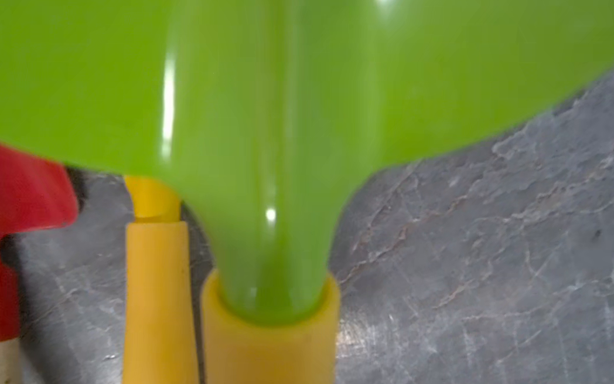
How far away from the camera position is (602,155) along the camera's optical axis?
13.5cm

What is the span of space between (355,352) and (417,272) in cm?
3.3

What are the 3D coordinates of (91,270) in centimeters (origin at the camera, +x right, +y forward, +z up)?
(-7.1, 12.0, -2.4)

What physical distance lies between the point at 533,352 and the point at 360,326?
0.201 feet

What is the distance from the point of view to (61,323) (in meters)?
0.120

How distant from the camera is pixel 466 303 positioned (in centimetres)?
13.6

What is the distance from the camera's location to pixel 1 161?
0.360 ft

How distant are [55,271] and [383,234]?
0.107 metres

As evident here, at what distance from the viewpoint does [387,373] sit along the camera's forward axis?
13.5 centimetres

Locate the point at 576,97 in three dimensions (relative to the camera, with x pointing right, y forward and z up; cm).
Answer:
(8.0, 13.2, 2.6)

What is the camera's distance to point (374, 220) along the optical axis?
129 mm

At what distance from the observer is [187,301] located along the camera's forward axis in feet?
0.366

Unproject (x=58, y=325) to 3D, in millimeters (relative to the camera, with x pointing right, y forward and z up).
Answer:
(-83, 120, -41)

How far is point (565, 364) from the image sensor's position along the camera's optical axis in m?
0.142

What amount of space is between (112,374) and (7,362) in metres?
0.032

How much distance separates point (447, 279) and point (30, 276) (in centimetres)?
13.7

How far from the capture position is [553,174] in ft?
0.440

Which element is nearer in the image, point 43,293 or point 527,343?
point 43,293

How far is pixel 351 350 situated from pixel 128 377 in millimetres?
72
